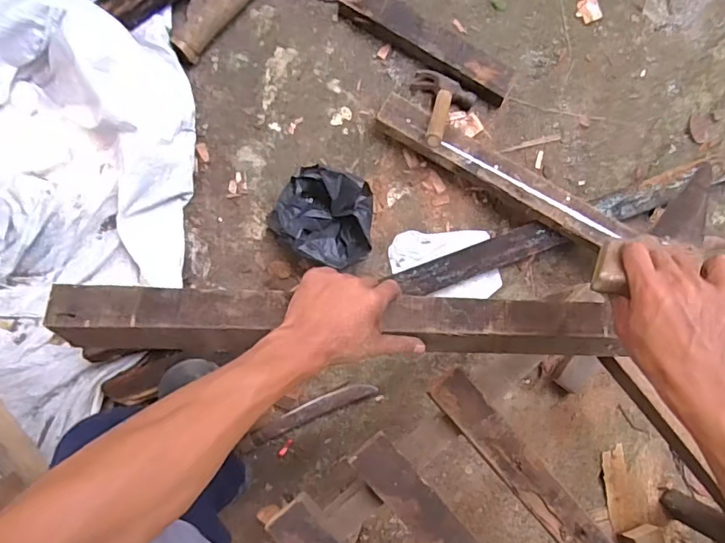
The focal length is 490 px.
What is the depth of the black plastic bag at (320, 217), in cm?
89.7
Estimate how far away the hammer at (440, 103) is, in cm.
90.3
